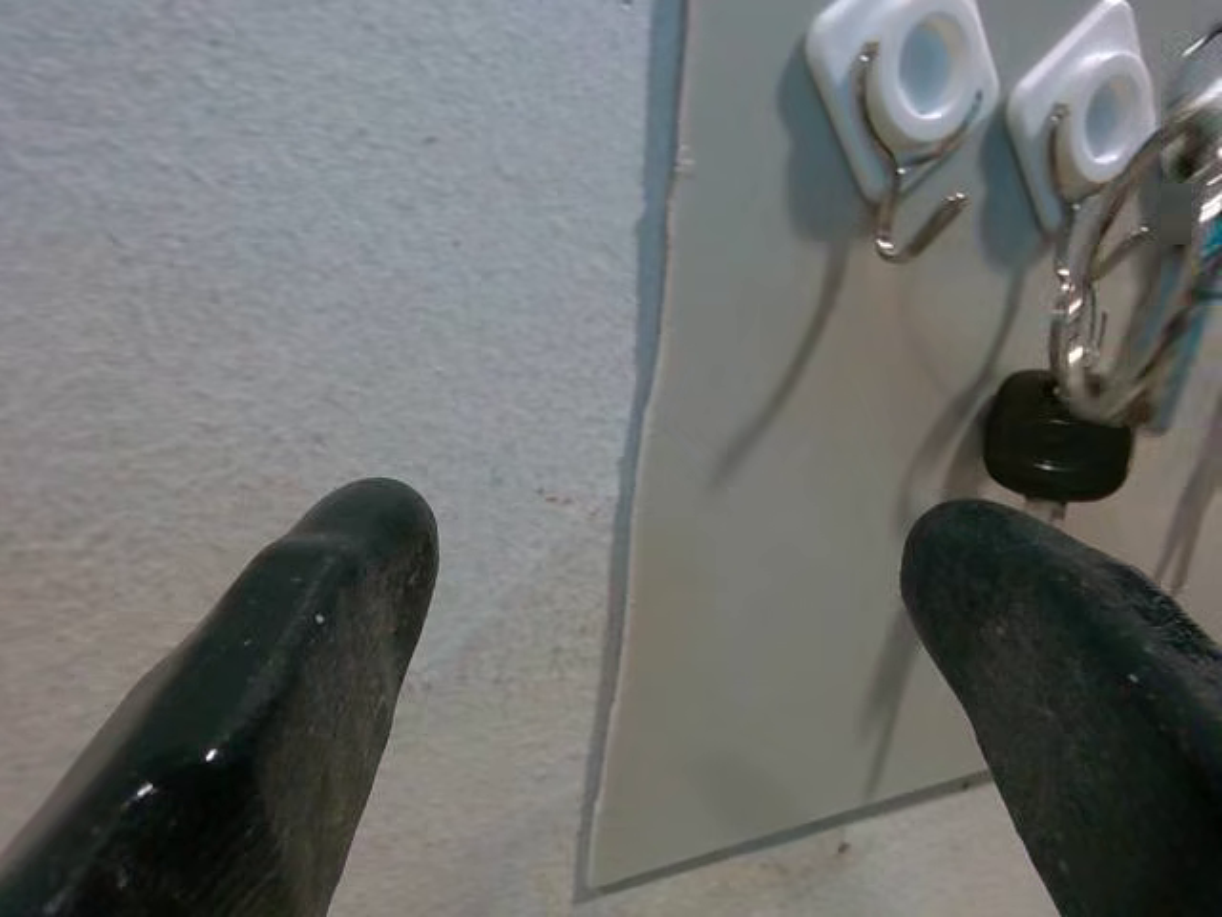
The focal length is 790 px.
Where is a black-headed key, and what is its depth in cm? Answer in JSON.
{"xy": [1058, 434], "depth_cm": 20.3}
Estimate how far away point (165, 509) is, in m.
0.14
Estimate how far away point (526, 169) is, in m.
0.15
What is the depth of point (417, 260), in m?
0.15
